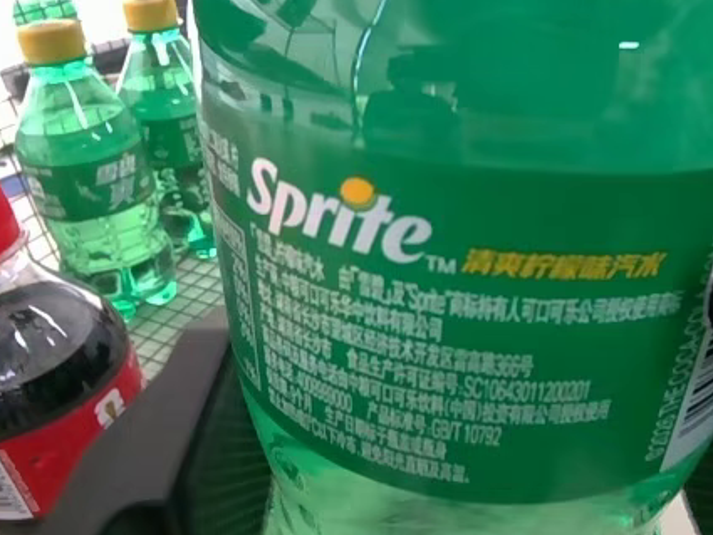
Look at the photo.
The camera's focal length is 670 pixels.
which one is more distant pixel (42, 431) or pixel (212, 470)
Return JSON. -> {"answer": "pixel (42, 431)"}
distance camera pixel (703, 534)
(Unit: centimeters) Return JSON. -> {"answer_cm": 7.8}
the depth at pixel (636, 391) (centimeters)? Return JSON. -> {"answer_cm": 5.6}
